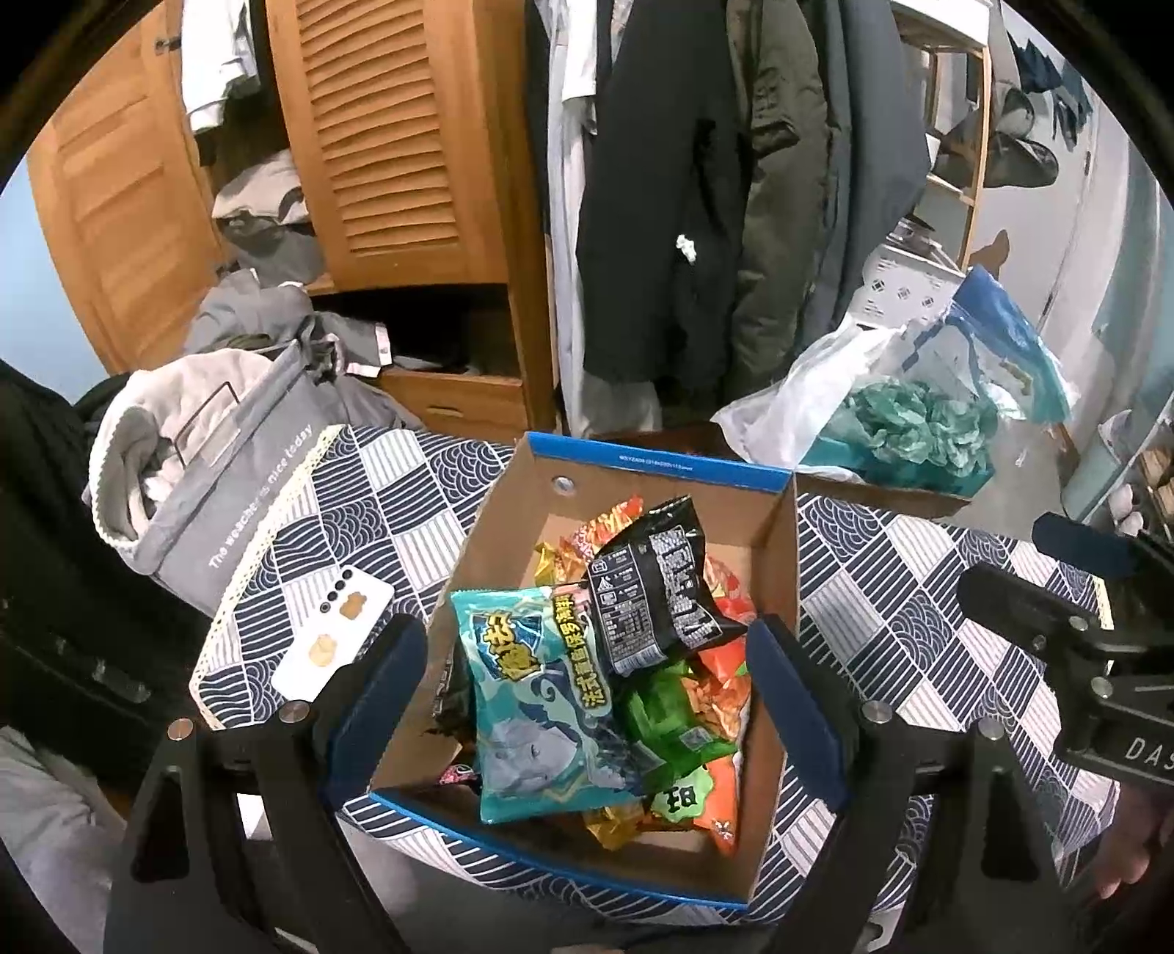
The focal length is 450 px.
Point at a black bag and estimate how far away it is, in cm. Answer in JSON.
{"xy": [657, 588], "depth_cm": 25.8}
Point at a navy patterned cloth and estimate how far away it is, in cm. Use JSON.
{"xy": [918, 602], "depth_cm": 36.1}
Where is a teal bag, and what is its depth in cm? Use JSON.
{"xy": [536, 698], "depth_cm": 25.2}
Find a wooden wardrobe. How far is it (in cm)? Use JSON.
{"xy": [382, 140], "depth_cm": 47.2}
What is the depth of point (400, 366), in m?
0.900
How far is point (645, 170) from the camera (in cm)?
42.9
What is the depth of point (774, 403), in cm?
52.1
